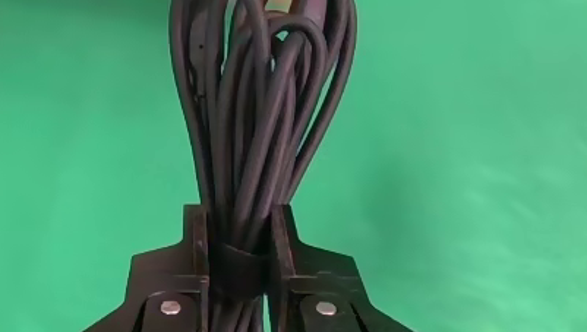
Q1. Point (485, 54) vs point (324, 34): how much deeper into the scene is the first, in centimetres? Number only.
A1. 13.8

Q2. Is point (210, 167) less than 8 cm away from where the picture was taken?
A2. no

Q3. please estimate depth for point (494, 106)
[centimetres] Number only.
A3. 30.0

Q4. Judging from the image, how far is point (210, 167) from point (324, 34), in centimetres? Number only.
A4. 4.3

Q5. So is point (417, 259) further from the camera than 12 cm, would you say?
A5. yes

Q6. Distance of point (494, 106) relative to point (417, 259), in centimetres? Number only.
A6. 7.6

